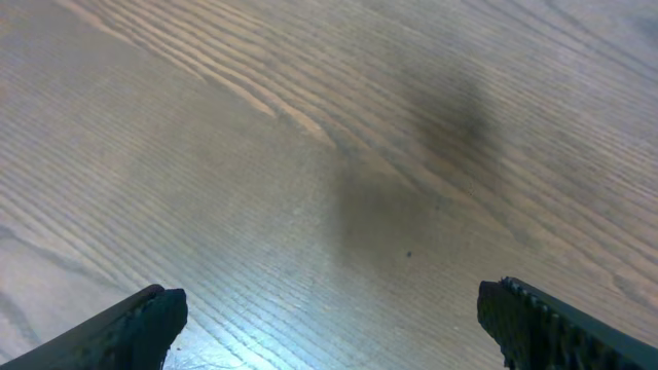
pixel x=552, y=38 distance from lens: 0.311 meters
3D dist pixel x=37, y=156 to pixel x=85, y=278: 0.116 meters
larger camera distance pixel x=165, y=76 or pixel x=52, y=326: Pixel x=165, y=76
